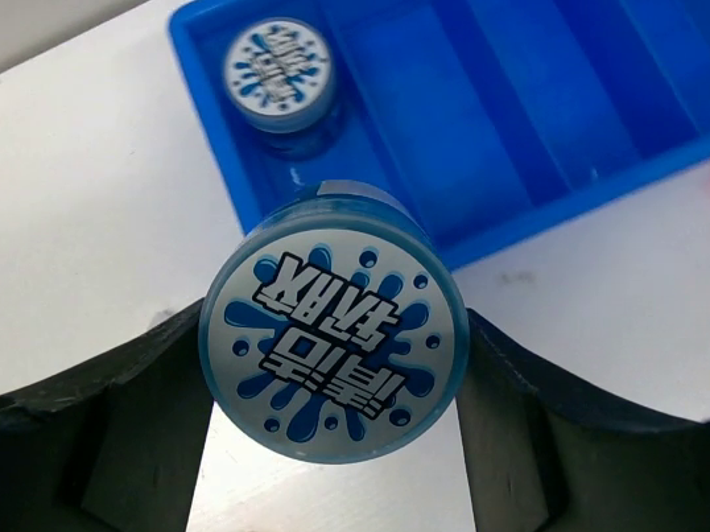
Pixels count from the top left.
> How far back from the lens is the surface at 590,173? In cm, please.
34.8 cm
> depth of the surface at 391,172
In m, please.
0.327 m
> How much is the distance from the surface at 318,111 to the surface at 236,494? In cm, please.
24.4 cm
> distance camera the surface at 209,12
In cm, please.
29.0 cm
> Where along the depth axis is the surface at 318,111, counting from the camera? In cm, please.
30.1 cm
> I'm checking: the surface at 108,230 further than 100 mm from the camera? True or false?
true
